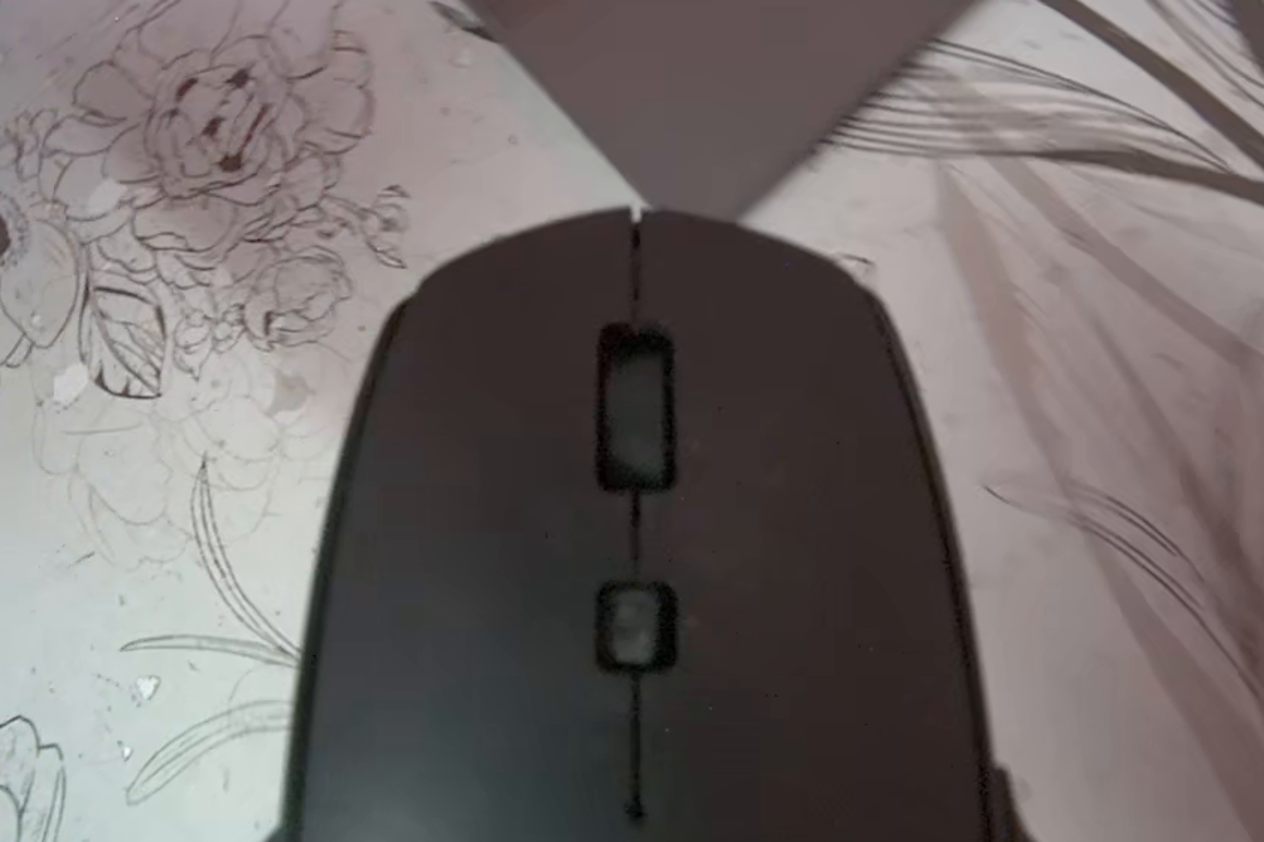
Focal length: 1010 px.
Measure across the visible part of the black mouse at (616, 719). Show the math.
Actual size: about 5.6 cm
Edges: (298, 719), (985, 719)
Size in pixels = 985 - 298 = 687 px
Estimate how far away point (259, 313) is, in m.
0.28
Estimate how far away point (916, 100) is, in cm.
26.0
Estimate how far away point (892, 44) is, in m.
0.26
